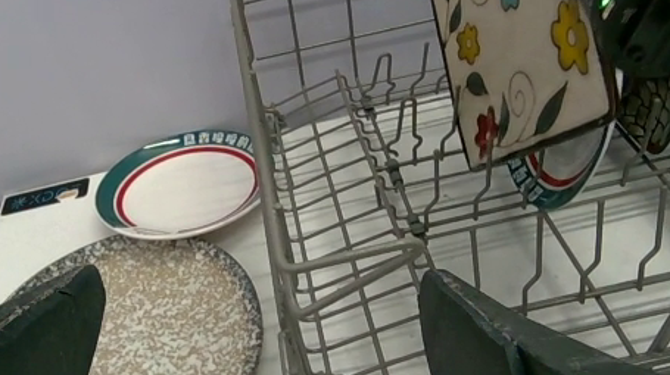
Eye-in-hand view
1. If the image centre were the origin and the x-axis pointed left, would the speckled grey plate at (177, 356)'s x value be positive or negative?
positive
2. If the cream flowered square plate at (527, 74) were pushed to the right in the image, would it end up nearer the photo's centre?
no
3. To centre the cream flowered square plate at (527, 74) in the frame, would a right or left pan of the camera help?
right
